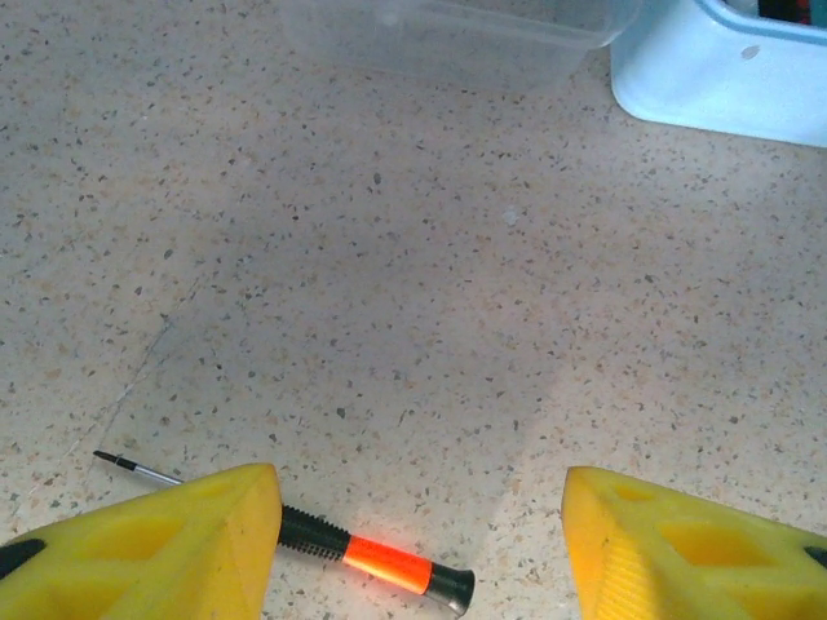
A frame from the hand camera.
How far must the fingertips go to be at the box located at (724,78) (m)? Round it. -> 0.23 meters
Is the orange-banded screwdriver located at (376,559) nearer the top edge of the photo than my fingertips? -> no
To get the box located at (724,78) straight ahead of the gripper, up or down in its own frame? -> up
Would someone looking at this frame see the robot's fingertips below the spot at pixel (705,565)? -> no
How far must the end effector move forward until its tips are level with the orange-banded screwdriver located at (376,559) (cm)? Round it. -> 5 centimeters
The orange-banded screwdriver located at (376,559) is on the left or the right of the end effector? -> left
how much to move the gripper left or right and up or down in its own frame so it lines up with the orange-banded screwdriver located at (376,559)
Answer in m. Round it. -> 0.02 meters to the left, 0.09 meters down
